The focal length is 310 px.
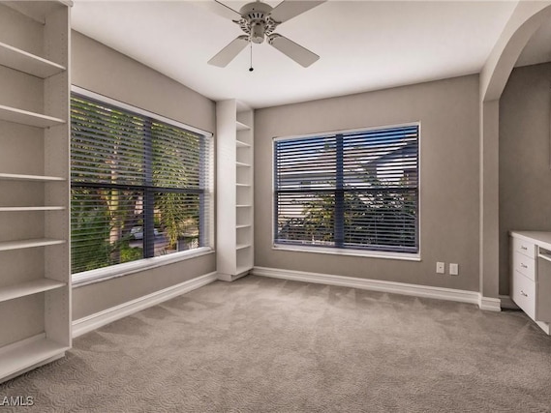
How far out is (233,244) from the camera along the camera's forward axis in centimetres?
437

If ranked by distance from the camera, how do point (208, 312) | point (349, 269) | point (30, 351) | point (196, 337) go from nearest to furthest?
point (30, 351) < point (196, 337) < point (208, 312) < point (349, 269)

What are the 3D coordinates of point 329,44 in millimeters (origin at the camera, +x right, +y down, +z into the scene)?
(501, -1489, 2865)

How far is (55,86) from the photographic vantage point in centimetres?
227

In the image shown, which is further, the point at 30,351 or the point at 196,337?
the point at 196,337

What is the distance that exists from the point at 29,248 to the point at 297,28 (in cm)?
270

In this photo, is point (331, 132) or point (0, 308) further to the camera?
point (331, 132)

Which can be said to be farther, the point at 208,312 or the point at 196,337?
the point at 208,312

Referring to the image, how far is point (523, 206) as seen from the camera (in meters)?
3.33

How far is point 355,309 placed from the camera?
3296 millimetres

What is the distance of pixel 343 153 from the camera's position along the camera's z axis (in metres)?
4.31

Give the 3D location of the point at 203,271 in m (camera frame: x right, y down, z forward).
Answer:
(-0.98, 0.89, 4.29)

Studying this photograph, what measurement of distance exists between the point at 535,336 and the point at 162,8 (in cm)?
405

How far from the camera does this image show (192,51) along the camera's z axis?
9.85ft

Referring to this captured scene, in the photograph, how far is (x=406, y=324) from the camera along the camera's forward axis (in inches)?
115

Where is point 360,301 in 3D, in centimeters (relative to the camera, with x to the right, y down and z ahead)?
(98, 109, 357)

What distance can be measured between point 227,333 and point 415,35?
3.07m

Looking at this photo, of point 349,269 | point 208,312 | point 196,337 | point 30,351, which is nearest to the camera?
point 30,351

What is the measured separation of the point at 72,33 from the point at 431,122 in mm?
3773

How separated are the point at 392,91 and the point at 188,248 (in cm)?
333

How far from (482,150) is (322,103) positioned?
2.05 metres

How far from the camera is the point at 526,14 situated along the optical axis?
83.2 inches

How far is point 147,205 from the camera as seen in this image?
3445mm
